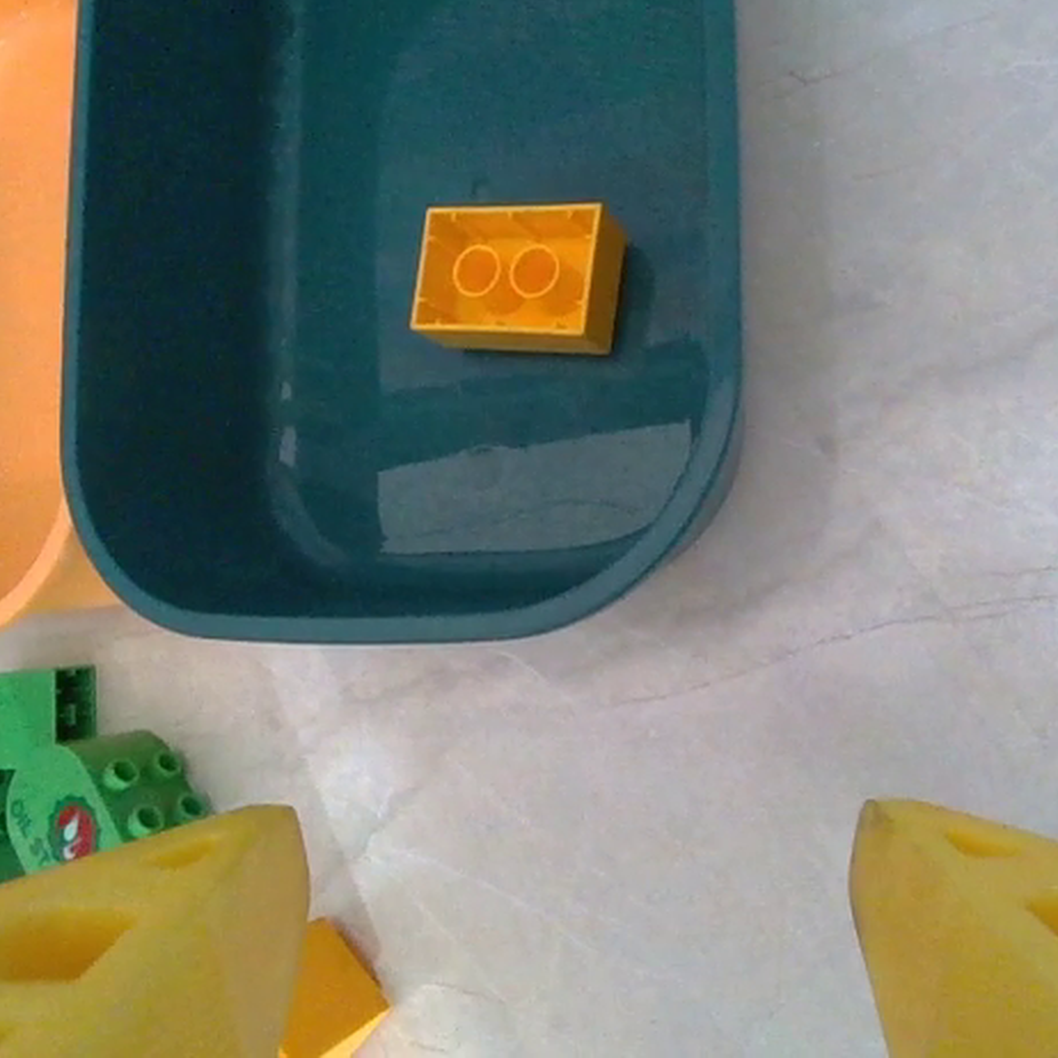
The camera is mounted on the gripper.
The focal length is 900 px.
**If a tape measure were stretched from the green lego at (30, 708) to the yellow brick at (514, 278), which way would it unroll in the image, left or right?**
right

**If one person said the yellow brick at (514, 278) is left of the green lego at (30, 708) and another said the green lego at (30, 708) is left of the yellow brick at (514, 278), which claim would be wrong, the first claim or the second claim?**
the first claim

